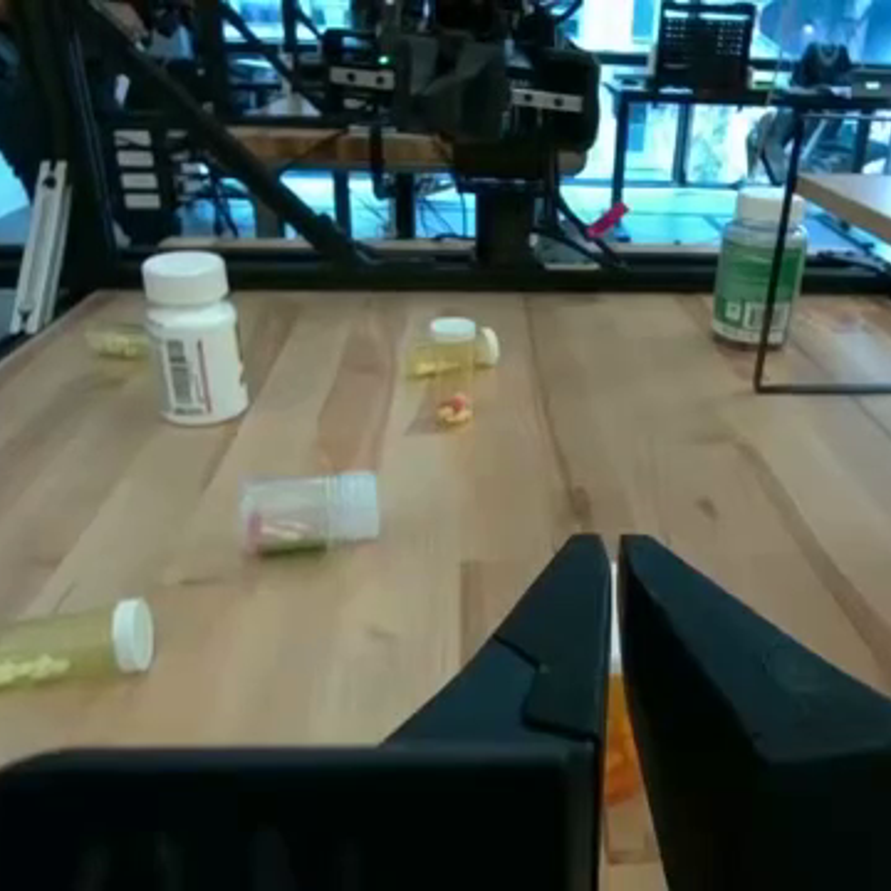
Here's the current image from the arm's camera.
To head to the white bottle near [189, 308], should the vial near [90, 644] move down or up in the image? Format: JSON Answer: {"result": "up"}
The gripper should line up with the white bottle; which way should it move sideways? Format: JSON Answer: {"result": "left"}
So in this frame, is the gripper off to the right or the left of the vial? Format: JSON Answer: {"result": "right"}
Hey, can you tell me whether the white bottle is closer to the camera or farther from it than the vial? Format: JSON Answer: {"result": "farther"}
